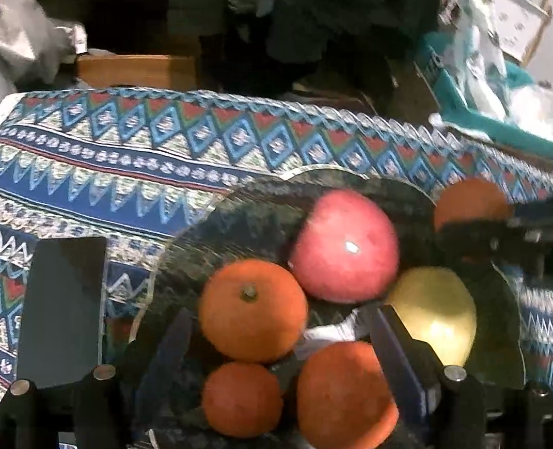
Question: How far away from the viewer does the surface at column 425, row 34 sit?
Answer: 47 cm.

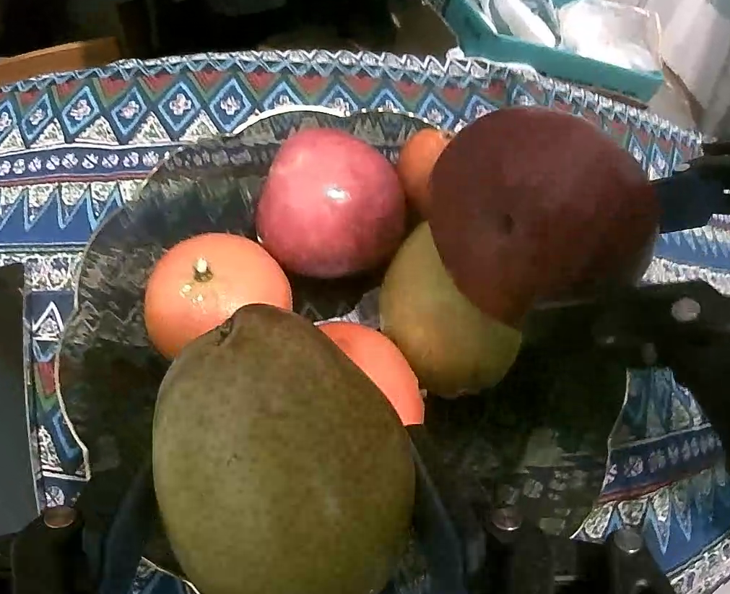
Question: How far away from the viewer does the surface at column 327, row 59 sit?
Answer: 29 cm.

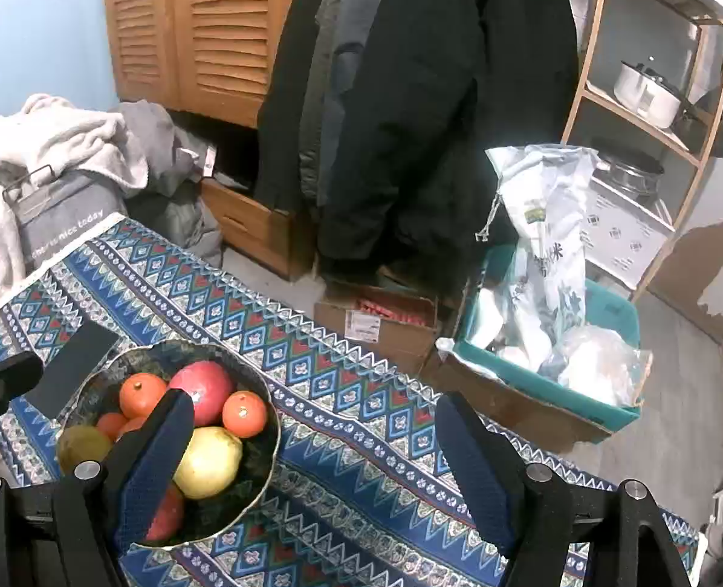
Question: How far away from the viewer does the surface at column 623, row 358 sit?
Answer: 48 cm.

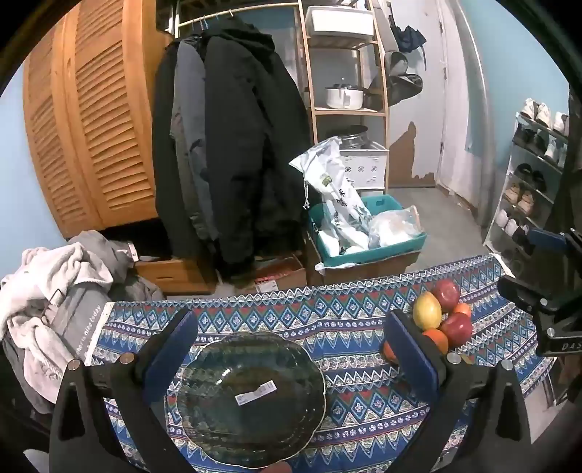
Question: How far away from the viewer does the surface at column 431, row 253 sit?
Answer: 107 cm.

